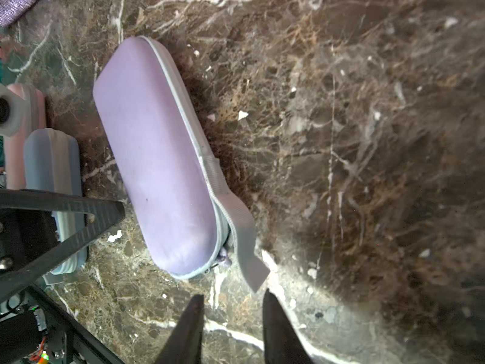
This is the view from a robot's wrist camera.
left or right of the gripper, the lilac case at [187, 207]?
left

How far in the gripper's pointing direction does the lilac case lie beyond the fingertips? Roughly is fine.
47 mm

